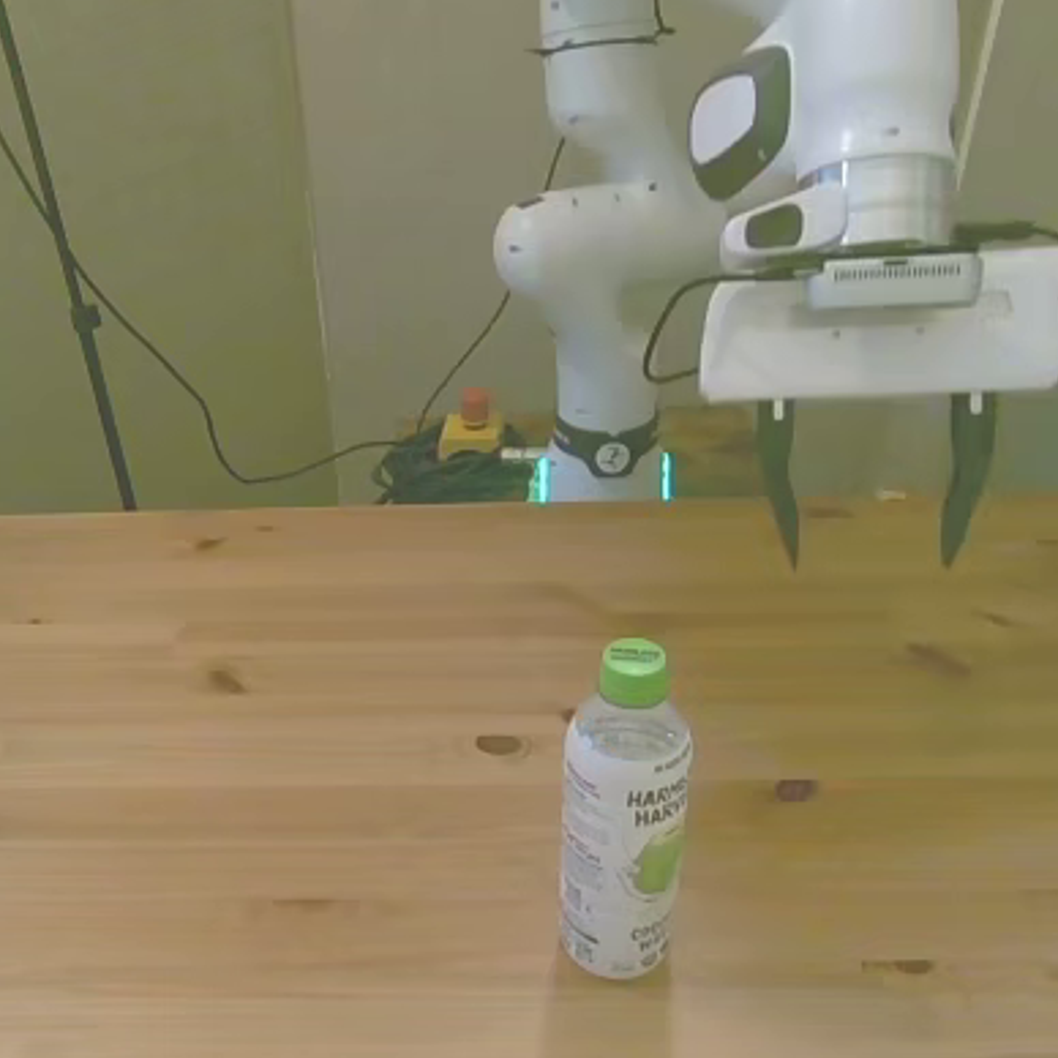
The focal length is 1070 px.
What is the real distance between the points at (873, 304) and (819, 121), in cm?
10.6
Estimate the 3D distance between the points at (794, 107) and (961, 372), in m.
0.18
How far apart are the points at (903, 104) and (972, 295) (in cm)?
11.1
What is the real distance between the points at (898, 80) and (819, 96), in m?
0.04
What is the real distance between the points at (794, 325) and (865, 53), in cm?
14.4
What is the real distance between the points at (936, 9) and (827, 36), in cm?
5.6
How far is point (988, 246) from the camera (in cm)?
60.5
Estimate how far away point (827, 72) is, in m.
0.58
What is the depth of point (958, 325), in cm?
59.9
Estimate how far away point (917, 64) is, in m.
0.57
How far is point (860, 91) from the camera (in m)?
0.57
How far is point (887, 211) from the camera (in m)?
0.58
